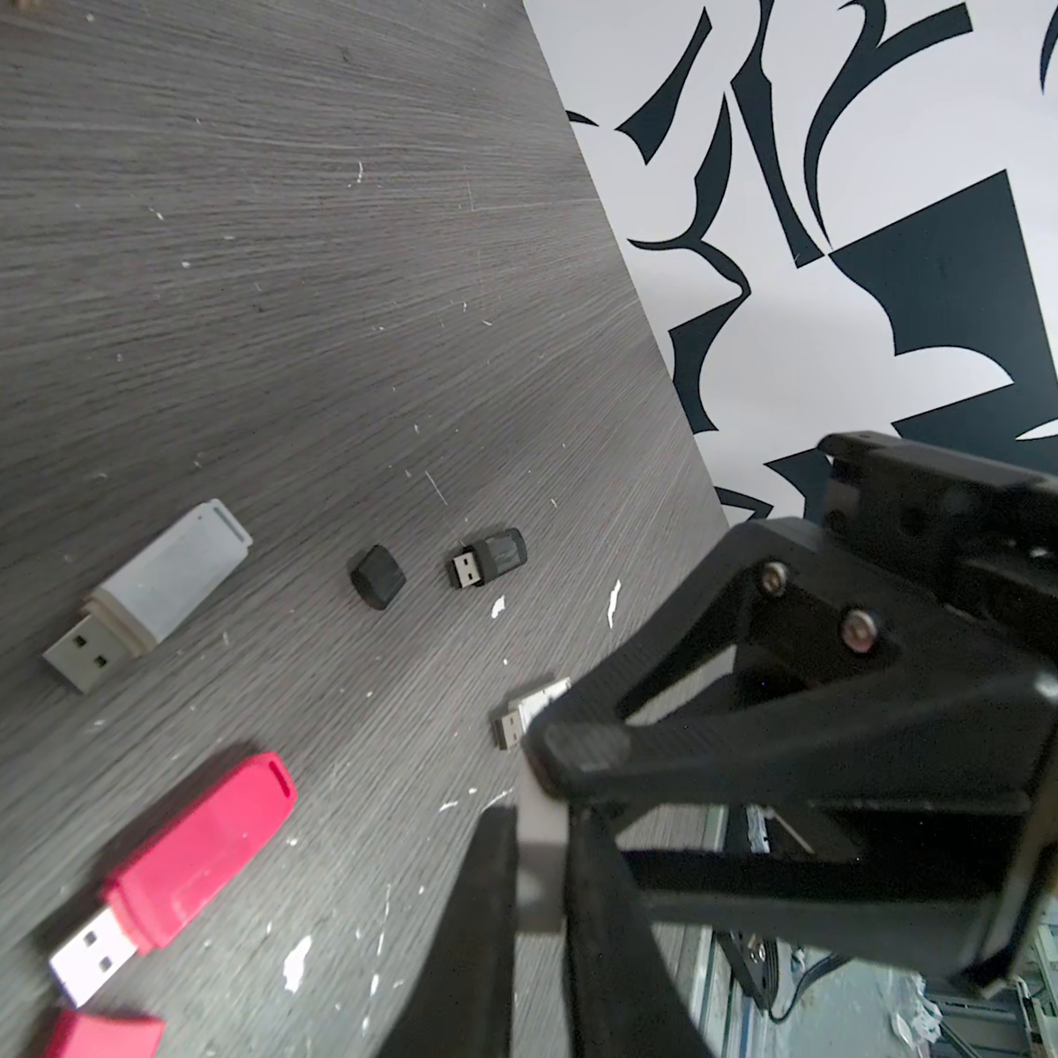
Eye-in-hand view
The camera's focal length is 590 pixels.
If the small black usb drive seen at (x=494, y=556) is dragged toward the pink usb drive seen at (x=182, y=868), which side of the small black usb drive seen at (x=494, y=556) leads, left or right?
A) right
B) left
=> B)
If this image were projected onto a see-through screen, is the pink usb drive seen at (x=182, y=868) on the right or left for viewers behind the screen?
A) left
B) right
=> B)
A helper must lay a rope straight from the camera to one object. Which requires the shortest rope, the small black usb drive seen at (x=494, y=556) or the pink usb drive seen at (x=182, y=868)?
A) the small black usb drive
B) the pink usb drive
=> B)
